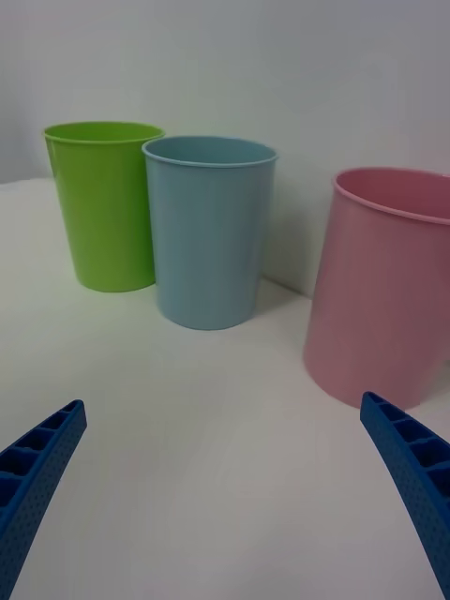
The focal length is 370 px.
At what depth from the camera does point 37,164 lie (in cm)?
102.6

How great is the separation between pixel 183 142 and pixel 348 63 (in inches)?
8.71

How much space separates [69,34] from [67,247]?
42.1cm

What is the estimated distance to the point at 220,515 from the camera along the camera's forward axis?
0.984 feet

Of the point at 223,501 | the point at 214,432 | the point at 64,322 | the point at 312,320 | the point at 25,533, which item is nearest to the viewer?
the point at 25,533

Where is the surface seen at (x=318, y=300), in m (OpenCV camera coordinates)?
(0.105, -0.003, 0.401)

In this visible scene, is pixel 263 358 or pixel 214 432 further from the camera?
pixel 263 358

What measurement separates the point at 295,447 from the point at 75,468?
20.5 centimetres

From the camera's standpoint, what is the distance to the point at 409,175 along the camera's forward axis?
0.392 metres

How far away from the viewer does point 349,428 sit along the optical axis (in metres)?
0.379

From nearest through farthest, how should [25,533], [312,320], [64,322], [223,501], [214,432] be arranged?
[25,533] → [223,501] → [214,432] → [312,320] → [64,322]

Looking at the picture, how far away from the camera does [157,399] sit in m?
0.399

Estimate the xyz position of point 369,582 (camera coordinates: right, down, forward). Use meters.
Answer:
(0.108, 0.204, 0.265)

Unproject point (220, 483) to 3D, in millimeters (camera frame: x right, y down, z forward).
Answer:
(0, 159, 323)

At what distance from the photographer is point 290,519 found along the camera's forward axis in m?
0.299

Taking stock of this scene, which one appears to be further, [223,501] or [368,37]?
[368,37]

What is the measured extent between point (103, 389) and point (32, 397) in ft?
0.244

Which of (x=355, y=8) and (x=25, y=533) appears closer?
(x=25, y=533)

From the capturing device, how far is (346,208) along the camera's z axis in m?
0.321

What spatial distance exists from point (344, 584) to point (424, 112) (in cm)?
44.7

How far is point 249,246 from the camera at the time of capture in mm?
454

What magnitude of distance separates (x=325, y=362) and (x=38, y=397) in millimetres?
313

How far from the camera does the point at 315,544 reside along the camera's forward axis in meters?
0.284
